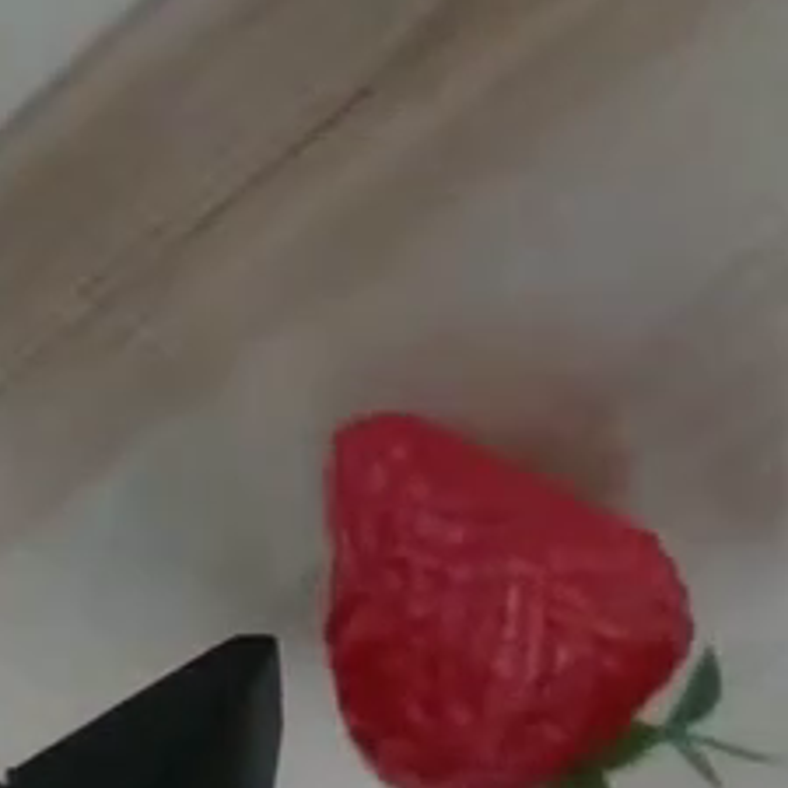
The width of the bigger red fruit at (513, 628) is 2.7 cm.
